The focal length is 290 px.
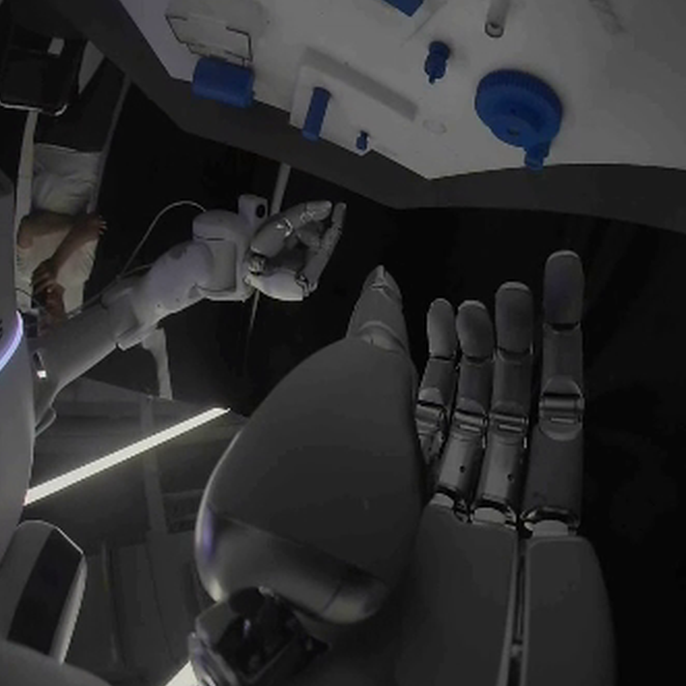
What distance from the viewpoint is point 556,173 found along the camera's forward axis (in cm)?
20.5

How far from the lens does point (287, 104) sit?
11.82 inches

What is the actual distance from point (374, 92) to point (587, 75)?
167mm

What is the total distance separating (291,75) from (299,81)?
1.10 inches

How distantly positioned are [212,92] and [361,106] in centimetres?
15.4

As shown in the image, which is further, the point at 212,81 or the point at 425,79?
the point at 212,81

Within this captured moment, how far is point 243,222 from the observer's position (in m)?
0.389

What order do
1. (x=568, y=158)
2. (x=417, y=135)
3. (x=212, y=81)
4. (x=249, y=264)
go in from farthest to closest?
(x=249, y=264), (x=417, y=135), (x=212, y=81), (x=568, y=158)

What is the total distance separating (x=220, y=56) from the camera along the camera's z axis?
0.195 meters

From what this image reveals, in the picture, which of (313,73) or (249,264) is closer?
(313,73)

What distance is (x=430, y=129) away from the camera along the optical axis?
9.69 inches

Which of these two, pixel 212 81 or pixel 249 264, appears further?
pixel 249 264

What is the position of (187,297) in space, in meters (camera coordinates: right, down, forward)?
(-0.247, -0.056, 0.408)

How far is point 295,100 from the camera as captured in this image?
0.834 feet

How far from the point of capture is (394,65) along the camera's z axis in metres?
0.169

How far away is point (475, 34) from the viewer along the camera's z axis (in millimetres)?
109

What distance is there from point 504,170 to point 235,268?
0.382 metres

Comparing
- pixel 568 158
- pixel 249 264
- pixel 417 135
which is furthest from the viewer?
pixel 249 264

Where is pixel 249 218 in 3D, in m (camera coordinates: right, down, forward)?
(-0.139, -0.145, 0.387)

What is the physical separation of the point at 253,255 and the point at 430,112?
0.267 meters

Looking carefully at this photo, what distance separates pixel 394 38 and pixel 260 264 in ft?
0.933

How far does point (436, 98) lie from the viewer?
191 millimetres

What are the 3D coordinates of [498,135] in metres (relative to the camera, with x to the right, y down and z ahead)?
(0.114, -0.125, 0.166)
